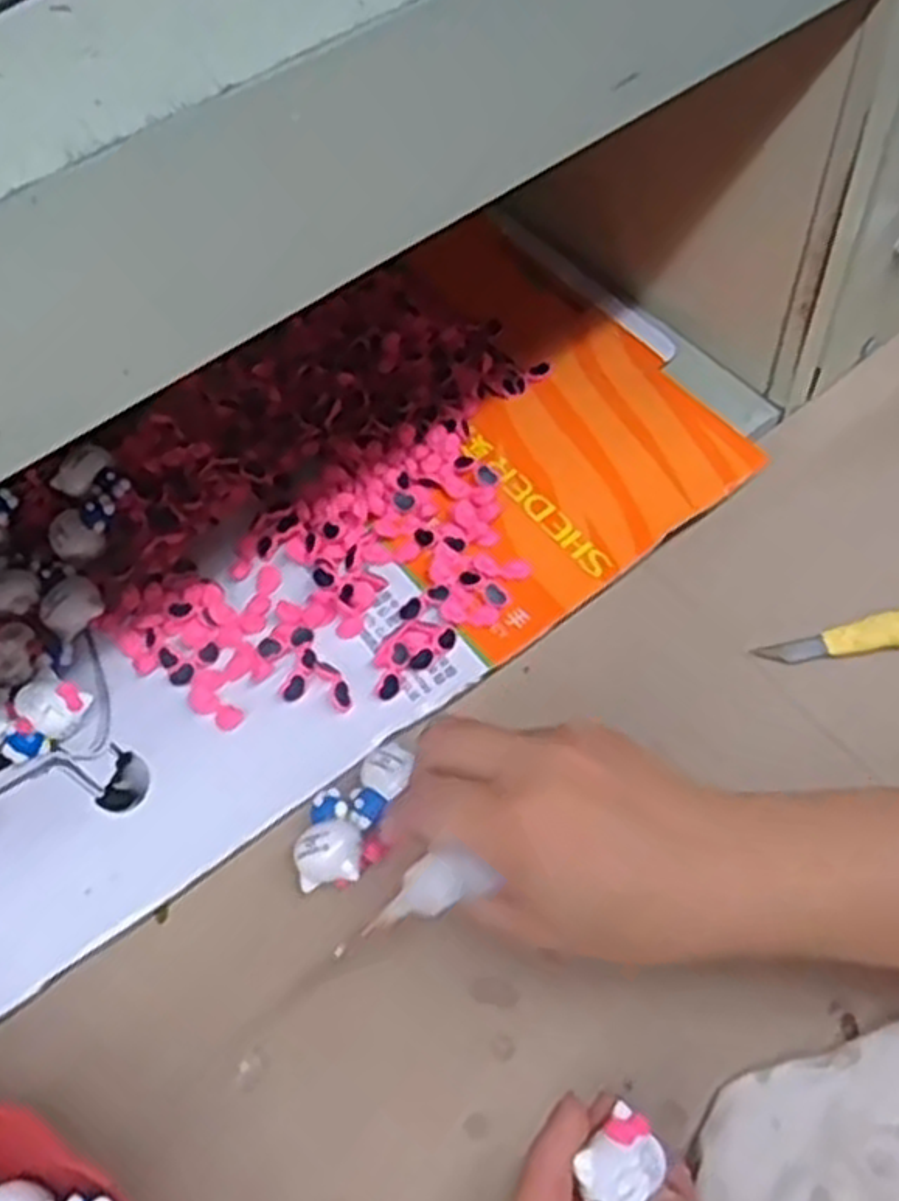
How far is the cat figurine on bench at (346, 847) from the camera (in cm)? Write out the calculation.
Endpoints: (338, 790), (338, 886)
Real span ≈ 3.5 cm
Apparent span = 886 − 790 = 96 px
Focal length ≈ 1080 px
Distance from the camera = focal length × real span ÷ apparent span = 1080 × 3.5 ÷ 96 = 39.4 cm
